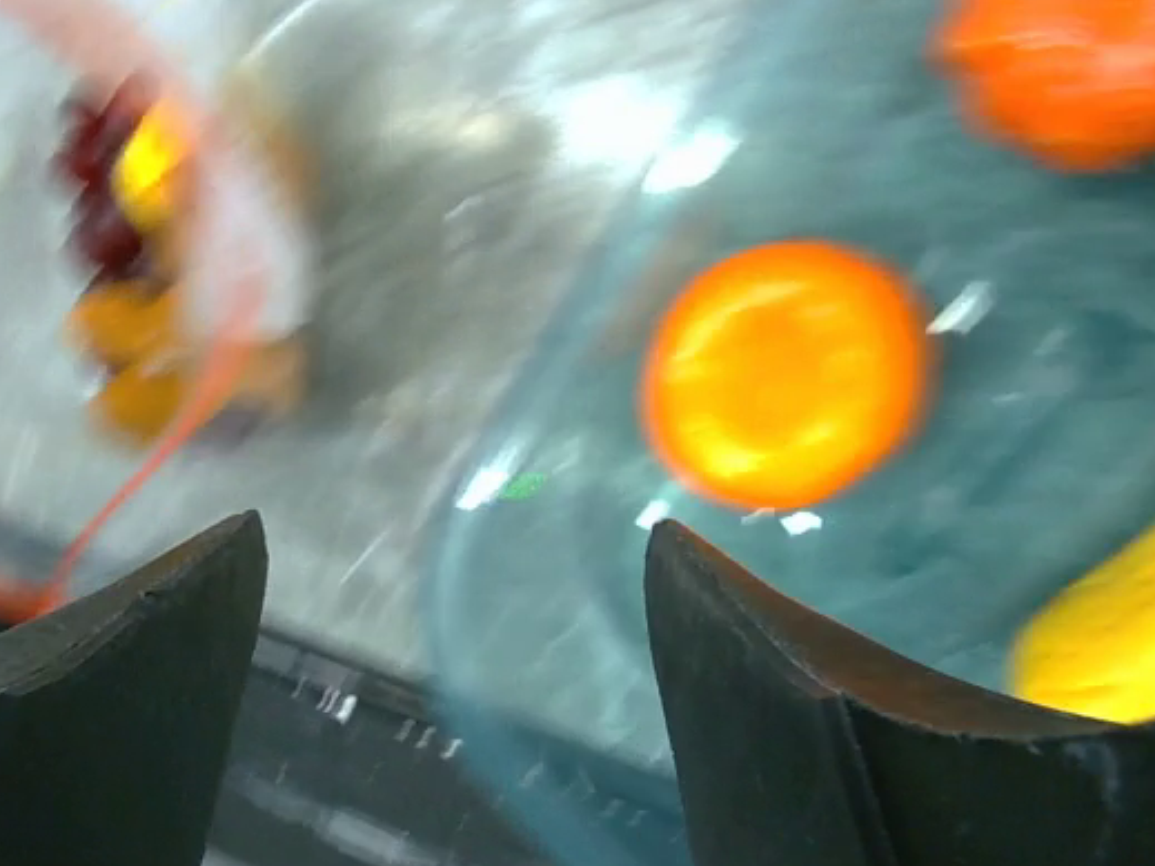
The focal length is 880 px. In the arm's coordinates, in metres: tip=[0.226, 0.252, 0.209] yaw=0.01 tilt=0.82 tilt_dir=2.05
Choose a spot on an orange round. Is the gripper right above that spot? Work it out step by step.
Orange round: pixel (791, 357)
Where the gripper would land: (672, 423)
Gap right in the picture: about 0.035 m
Gap up in the picture: about 0.022 m
Picture right, in the arm's axes = (cos(yaw), sin(yaw)) = (cos(0.01), sin(0.01)) = (1.000, 0.010)
Picture up, in the arm's axes = (-sin(yaw), cos(yaw)) = (-0.010, 1.000)
Move = gap right * picture right + gap up * picture up = 0.035 * (1.000, 0.010) + 0.022 * (-0.010, 1.000) = (0.035, 0.022) m
Target = tip + move = (0.226, 0.252) + (0.035, 0.022) = (0.261, 0.274) m
Distance to move = sqrt(0.035^2 + 0.022^2) = 0.041 m
Lined up (within 0.02 m)? 0.041 >= 0.02, so no
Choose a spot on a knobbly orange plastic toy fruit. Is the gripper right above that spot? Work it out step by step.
Knobbly orange plastic toy fruit: pixel (1058, 34)
Where the gripper would land: (672, 423)
Gap right in the picture: about 0.095 m
Gap up in the picture: about 0.105 m
Picture right, in the arm's axes = (cos(yaw), sin(yaw)) = (cos(0.01), sin(0.01)) = (1.000, 0.010)
Picture up, in the arm's axes = (-sin(yaw), cos(yaw)) = (-0.010, 1.000)
Move = gap right * picture right + gap up * picture up = 0.095 * (1.000, 0.010) + 0.105 * (-0.010, 1.000) = (0.094, 0.106) m
Target = tip + move = (0.226, 0.252) + (0.094, 0.106) = (0.320, 0.358) m
Distance to move = sqrt(0.094^2 + 0.106^2) = 0.142 m
Lined up (within 0.02 m)? 0.142 >= 0.02, so no
